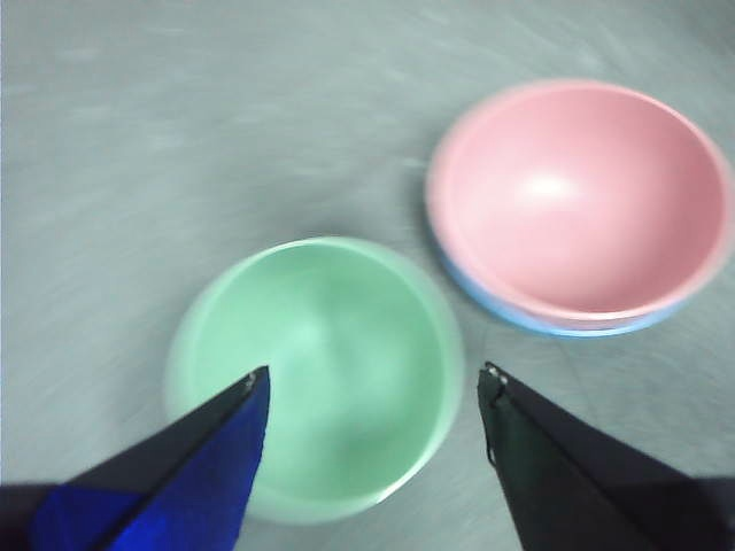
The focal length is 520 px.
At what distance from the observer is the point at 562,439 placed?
0.076 meters

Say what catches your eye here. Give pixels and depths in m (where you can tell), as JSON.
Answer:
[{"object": "blue bowl", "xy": [505, 312], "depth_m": 0.315}, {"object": "green bowl", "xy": [316, 374]}, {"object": "red bowl", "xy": [579, 201], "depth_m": 0.362}]

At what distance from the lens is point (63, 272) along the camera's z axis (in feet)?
1.333

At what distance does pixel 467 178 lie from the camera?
33.4 cm

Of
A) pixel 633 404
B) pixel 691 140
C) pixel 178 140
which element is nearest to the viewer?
pixel 691 140

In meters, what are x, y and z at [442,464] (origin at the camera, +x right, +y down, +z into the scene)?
(0.041, 0.116, 0.321)

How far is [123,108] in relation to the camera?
1.526ft

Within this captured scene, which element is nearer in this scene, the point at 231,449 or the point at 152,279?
the point at 231,449

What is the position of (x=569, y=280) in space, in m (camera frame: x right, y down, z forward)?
(0.127, 0.003, 0.345)

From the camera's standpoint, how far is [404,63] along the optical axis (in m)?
0.450

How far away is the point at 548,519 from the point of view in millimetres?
65

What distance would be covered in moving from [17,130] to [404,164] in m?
0.352

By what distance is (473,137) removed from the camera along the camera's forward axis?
328mm

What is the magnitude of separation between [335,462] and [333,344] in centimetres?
8.1

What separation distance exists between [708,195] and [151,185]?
397mm

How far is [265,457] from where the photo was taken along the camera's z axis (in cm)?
8.7

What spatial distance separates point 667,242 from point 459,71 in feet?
0.731

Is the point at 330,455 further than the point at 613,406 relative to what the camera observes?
No
